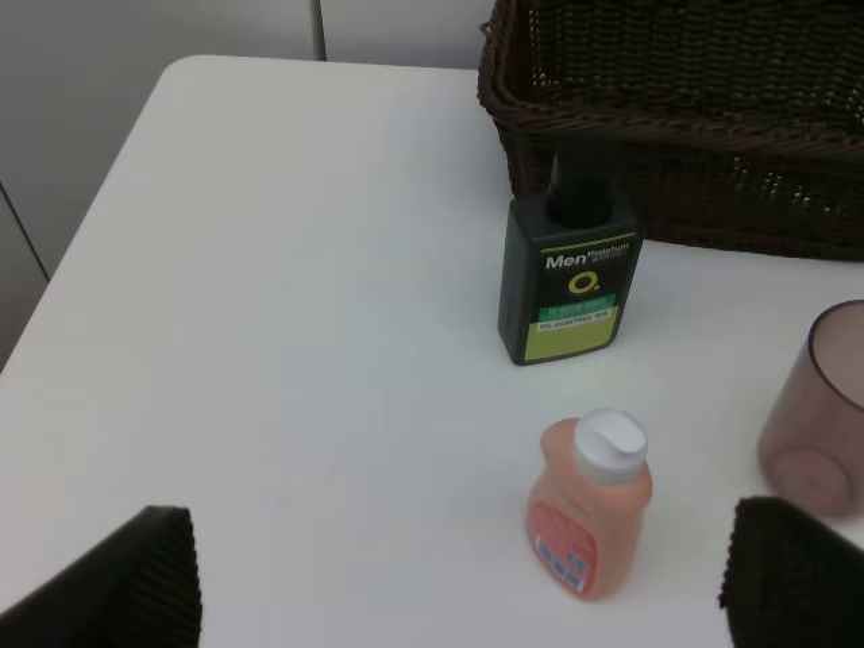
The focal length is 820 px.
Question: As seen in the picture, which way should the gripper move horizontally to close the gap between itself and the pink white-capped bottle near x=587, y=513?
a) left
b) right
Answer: b

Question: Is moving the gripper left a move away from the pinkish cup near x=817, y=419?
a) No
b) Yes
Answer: b

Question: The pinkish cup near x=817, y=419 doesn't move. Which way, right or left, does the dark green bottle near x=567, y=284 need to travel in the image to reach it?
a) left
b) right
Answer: b

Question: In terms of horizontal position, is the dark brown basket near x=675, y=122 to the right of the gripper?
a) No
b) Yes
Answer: b

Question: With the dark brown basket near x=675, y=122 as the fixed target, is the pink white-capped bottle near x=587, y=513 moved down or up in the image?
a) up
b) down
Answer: a

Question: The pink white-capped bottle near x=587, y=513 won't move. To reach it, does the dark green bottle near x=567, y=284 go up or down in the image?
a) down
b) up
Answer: a

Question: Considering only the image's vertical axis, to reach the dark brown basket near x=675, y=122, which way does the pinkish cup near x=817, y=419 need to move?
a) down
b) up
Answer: b

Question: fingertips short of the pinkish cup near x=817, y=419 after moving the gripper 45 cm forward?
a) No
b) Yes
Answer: a

